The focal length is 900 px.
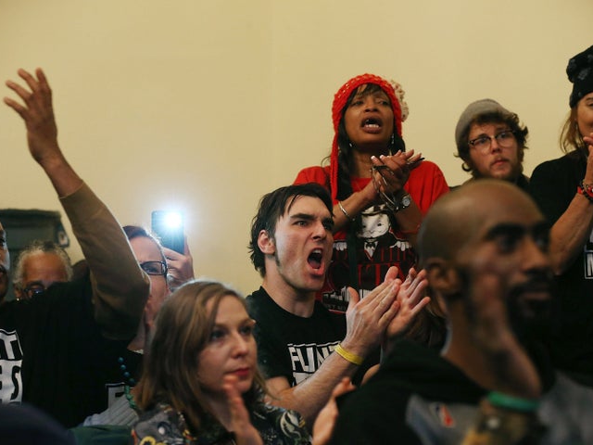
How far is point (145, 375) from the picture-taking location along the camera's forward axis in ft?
6.58

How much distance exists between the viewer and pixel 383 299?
7.45 ft

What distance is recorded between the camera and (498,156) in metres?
2.85

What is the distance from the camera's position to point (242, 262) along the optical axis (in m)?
4.17

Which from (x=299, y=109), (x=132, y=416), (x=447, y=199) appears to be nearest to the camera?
(x=447, y=199)

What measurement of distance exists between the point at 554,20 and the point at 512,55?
0.69 ft

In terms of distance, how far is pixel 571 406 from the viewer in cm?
120

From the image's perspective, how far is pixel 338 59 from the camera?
4152mm

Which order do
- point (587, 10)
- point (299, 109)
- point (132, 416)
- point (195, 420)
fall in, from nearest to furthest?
point (195, 420) < point (132, 416) < point (587, 10) < point (299, 109)

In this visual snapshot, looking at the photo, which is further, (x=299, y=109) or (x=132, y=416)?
(x=299, y=109)

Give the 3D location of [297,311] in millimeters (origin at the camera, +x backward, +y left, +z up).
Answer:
(-2557, -4, -252)

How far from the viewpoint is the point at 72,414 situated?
2.19 metres

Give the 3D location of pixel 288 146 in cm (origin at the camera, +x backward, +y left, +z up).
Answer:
(-426, 4, 36)

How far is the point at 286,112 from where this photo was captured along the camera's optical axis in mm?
4277

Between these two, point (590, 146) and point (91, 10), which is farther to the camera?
point (91, 10)

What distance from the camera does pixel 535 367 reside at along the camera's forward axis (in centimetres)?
115

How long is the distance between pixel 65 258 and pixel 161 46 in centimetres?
118

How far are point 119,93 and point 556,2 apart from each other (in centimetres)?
192

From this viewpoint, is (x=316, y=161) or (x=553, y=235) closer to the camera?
(x=553, y=235)

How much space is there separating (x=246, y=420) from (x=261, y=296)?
2.59ft

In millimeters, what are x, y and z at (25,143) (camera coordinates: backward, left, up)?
(-3872, 1167, 341)

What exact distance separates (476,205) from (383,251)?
1470 mm

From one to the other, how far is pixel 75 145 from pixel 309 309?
179cm
